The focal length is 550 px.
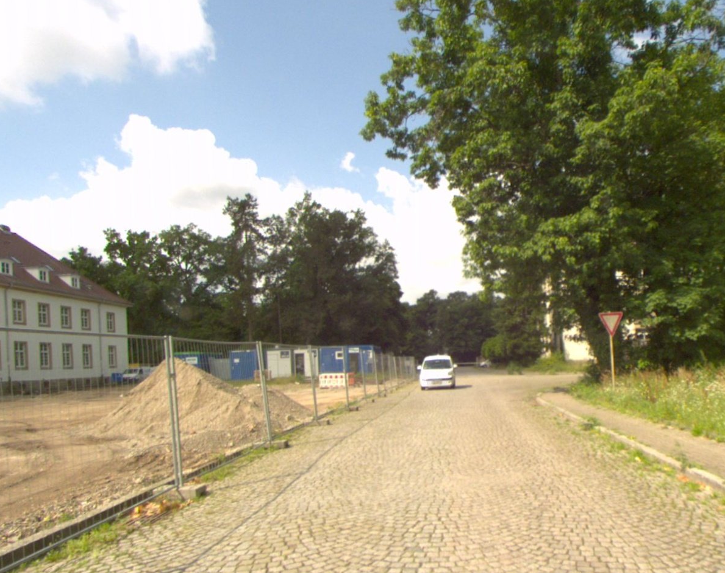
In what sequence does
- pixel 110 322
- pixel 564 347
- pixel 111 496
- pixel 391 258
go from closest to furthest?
pixel 111 496, pixel 564 347, pixel 110 322, pixel 391 258

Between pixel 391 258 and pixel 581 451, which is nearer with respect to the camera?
pixel 581 451

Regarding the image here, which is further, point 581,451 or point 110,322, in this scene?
point 110,322

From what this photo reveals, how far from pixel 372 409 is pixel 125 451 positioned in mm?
7305

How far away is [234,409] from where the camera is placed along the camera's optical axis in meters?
15.5

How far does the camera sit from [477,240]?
2008 cm

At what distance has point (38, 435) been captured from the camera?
20.9 m

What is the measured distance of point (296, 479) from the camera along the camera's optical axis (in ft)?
26.3

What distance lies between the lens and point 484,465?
795cm

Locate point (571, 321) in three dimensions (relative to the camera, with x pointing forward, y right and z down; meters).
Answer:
(18.16, 7.23, 1.13)

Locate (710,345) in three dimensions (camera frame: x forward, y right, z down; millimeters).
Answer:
(17858, 12411, 1955)

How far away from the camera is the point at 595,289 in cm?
2108

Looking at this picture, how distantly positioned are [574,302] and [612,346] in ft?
6.83

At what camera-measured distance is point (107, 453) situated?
14.0 meters

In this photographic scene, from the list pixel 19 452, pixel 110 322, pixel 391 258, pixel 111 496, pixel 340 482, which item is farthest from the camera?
pixel 391 258

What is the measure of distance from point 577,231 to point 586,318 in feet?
11.8

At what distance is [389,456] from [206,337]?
77042 mm

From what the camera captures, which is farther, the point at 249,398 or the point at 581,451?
the point at 249,398

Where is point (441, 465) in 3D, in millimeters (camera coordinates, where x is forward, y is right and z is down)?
(8065, 1232, 2693)

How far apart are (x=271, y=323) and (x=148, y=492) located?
233 ft

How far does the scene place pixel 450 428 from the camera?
12364 mm

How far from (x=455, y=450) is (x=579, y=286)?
10308 millimetres

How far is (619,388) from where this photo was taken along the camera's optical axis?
598 inches
